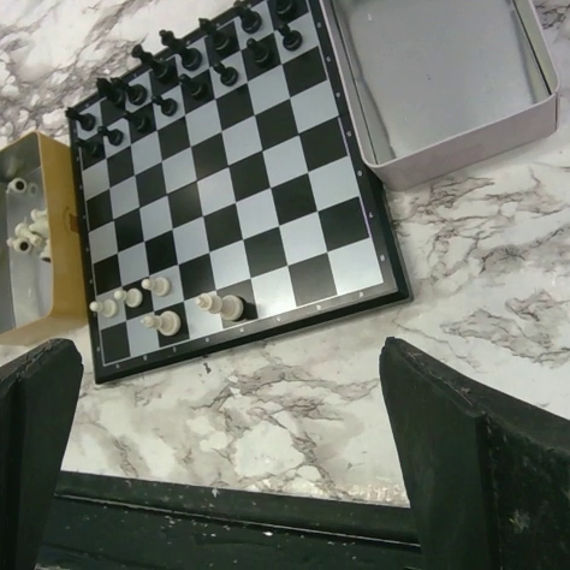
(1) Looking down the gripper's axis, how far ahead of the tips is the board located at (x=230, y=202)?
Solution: Approximately 0.234 m
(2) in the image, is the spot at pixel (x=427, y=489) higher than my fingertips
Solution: No
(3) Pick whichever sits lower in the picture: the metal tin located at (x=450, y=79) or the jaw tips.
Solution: The jaw tips
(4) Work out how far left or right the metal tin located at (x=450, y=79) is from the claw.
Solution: Right 0.145 m
